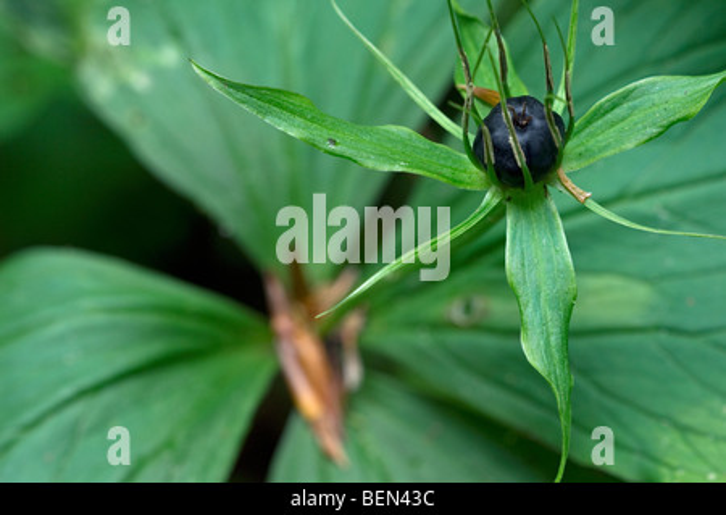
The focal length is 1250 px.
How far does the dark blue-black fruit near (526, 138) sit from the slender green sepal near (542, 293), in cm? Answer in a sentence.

The segment joining the slender green sepal near (542, 293) and the dark blue-black fruit near (526, 138) has a length of 1.8cm.

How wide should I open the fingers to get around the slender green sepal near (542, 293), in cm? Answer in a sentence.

Side to side, the width of the slender green sepal near (542, 293) is about 0.7cm.

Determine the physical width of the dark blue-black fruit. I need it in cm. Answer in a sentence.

To grasp the dark blue-black fruit, the gripper must open about 1.1cm.

